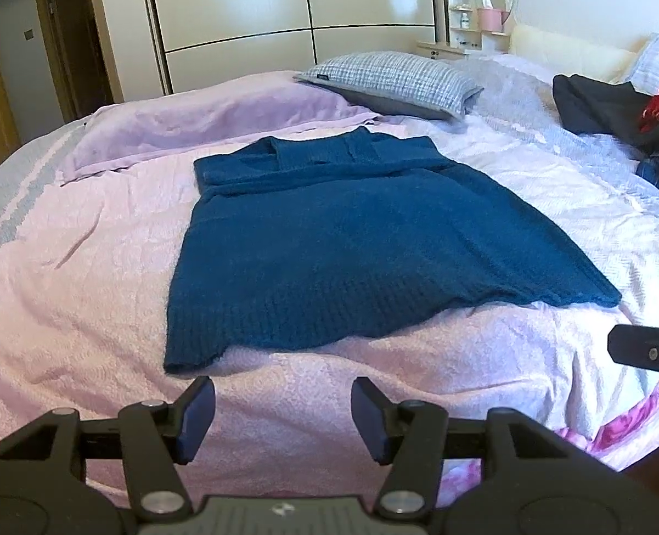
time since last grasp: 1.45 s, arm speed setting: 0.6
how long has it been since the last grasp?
it's been 1.45 s since the last grasp.

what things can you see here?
there's a bed with pink and white covers, a dark teal knitted garment, a checked pillow, some dark clothes, a cream wardrobe, a small shelf with a pink container and the black gripper.

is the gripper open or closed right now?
the gripper is open, with its two fingers spread apart.

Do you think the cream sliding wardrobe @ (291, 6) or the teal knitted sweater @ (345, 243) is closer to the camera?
The teal knitted sweater.

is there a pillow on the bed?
yes, there's a pillow on the bed.

